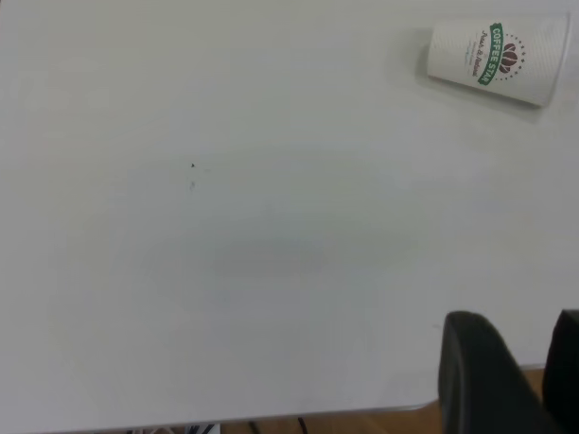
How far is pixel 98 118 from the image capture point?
59.1 centimetres

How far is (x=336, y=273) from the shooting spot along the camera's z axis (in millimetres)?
507

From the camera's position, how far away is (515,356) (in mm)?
466

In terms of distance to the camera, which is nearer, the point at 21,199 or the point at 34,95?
the point at 21,199

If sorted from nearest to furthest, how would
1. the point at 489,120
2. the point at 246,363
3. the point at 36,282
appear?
1. the point at 246,363
2. the point at 36,282
3. the point at 489,120

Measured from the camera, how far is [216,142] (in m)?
0.57

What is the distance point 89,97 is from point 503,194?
0.42 m

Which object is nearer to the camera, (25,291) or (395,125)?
(25,291)

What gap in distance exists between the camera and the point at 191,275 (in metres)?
0.51

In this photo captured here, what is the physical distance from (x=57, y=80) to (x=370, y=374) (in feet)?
1.43

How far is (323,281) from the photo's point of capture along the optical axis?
19.84 inches

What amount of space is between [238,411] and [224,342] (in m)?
0.06

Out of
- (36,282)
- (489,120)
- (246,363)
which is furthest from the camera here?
(489,120)

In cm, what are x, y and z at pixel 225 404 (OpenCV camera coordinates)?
(-5.1, 14.9, 46.1)

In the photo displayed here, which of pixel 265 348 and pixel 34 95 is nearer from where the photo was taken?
pixel 265 348

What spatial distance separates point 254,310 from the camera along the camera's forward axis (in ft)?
1.62

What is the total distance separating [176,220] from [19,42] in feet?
0.95

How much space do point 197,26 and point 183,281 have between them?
0.975ft

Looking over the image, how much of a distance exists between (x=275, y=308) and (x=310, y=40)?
0.993 feet

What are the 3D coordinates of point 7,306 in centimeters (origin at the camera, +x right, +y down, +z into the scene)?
(-24.3, 7.8, 50.6)

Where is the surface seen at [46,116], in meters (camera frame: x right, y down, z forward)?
(-0.245, -0.101, 0.594)

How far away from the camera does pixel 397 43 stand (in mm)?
622

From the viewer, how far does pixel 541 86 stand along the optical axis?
527 millimetres
